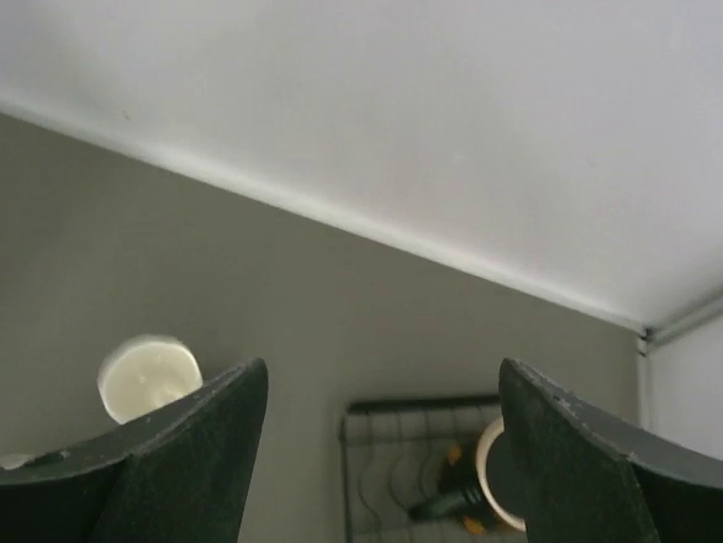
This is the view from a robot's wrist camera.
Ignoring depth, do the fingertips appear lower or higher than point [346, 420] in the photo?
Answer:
In the photo, the fingertips appear higher than point [346, 420].
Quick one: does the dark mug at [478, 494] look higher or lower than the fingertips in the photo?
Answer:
The dark mug at [478, 494] is lower in the photo.
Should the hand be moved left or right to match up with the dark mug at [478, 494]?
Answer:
Right, as far as I can tell.
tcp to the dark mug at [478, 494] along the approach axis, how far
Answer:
6.9 centimeters along the approach axis.
